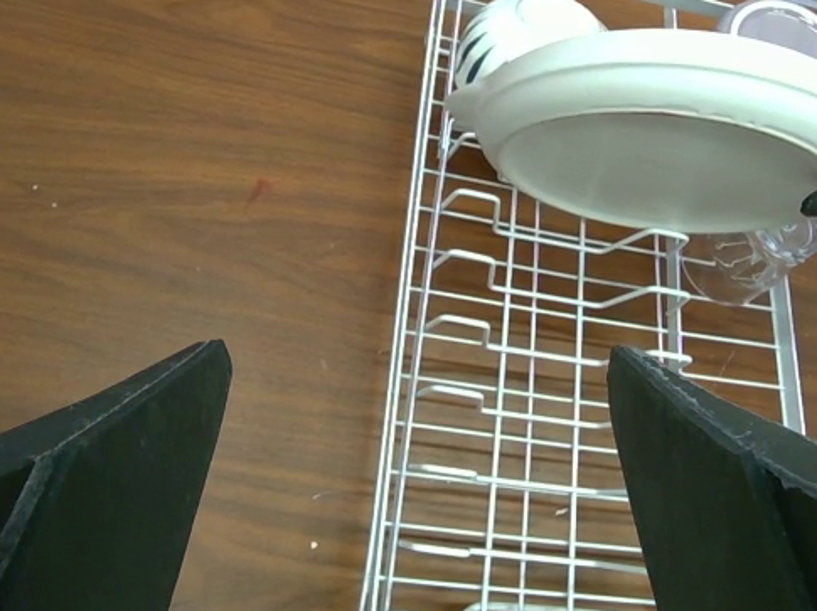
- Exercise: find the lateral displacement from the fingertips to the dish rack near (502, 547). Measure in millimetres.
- Right 39 millimetres.
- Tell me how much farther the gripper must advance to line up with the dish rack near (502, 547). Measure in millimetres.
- 47 millimetres.
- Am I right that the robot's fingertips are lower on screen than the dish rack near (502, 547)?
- No.
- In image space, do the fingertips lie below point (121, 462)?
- No.
